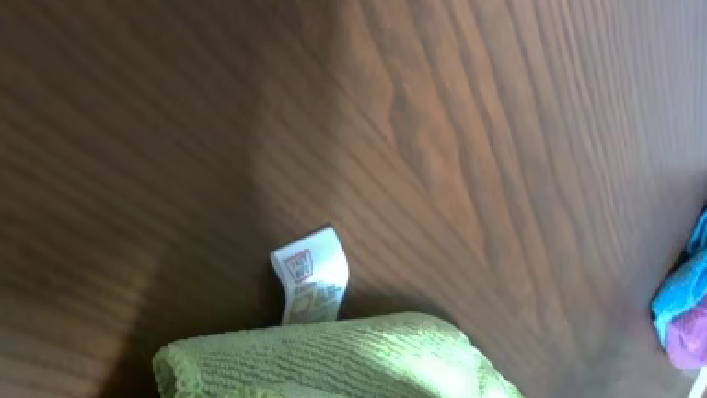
**Compute the depth of pixel column 645, row 327 in camera coordinates. Use mm.**
approximately 552 mm

**Please report how much more distance separates the camera from pixel column 490, row 124 than from pixel column 120, row 284. Use mm.**
approximately 100 mm

**the depth at pixel column 109, row 376? Use mm.**
approximately 117 mm

**From this vantage point, how far off is pixel column 135, row 115? Use mm.**
approximately 106 mm

